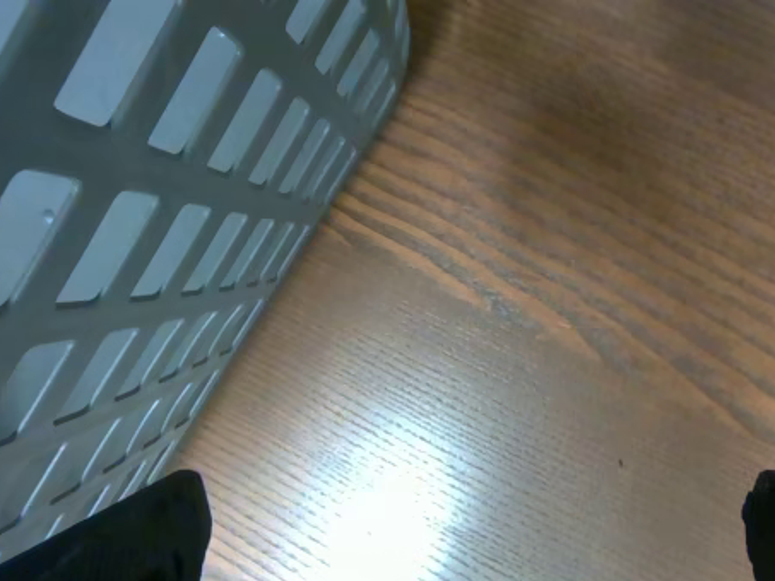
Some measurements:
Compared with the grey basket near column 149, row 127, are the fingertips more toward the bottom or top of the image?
The fingertips are closer to the bottom edge than the grey basket near column 149, row 127.
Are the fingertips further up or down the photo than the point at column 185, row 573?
In the photo, the fingertips appear further up.
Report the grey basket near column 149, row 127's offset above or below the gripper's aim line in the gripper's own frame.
The grey basket is 56 millimeters up.
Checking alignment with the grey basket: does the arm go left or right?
Left.
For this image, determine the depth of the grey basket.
The camera is 114 millimeters from the grey basket.
